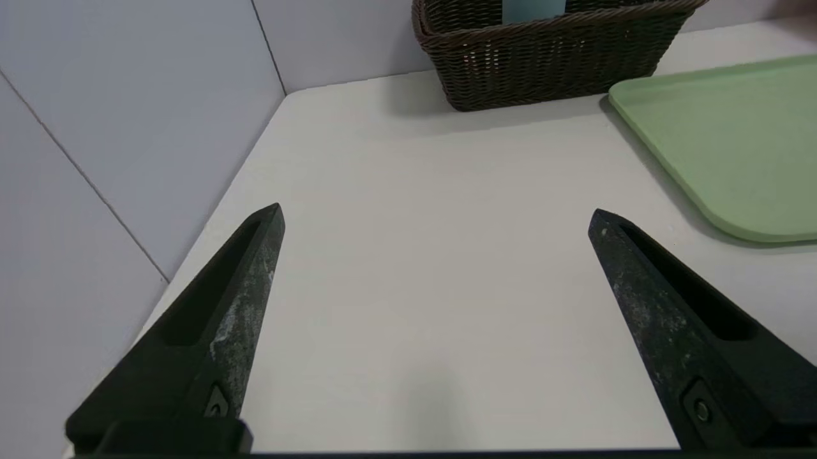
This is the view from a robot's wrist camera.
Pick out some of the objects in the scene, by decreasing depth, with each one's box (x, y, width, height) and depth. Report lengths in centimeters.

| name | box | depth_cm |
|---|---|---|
| brown wicker basket | [412, 0, 296, 111] | 43.5 |
| green tray | [610, 55, 207, 187] | 35.7 |

